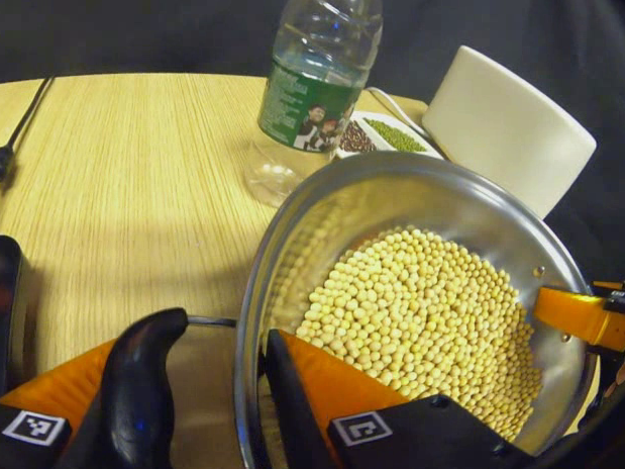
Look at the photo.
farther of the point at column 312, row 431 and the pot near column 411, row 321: The pot near column 411, row 321.
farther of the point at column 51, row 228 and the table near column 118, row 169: The table near column 118, row 169.
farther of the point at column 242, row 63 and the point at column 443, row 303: The point at column 242, row 63.
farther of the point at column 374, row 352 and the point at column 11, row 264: The point at column 374, row 352.
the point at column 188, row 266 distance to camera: 193 millimetres.
